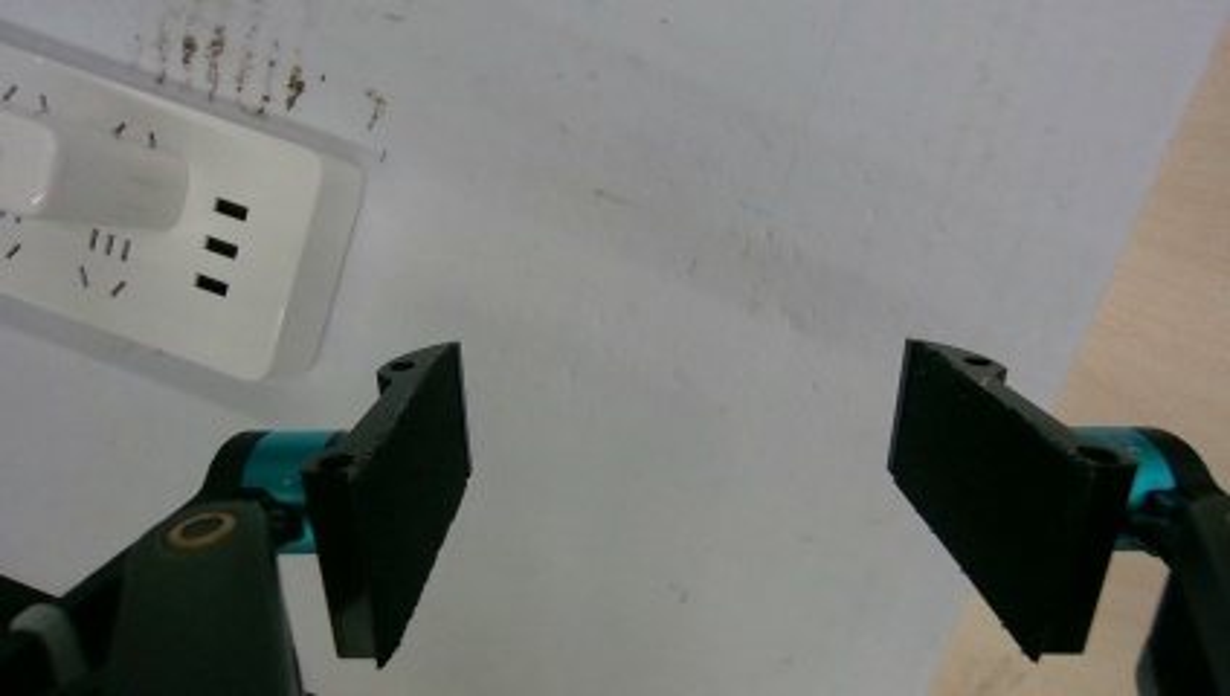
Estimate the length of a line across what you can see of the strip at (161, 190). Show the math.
Real size ≈ 8.5 cm
Endpoints: (111, 331), (190, 110)
Size in pixels = √((190 − 111)² + (331 − 110)²) = 235 px
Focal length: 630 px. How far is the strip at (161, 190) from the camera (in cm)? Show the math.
Distance from the camera = focal length × real size ÷ size in pixels = 630 × 8.5 ÷ 235 = 22.8 cm
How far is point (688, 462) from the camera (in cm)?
24.4
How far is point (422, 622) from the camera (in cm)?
26.0
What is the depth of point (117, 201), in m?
0.213
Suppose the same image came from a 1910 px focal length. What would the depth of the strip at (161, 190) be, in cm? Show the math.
Distance from the camera = focal length × real size ÷ size in pixels = 1910 × 8.5 ÷ 235 = 69.1 cm
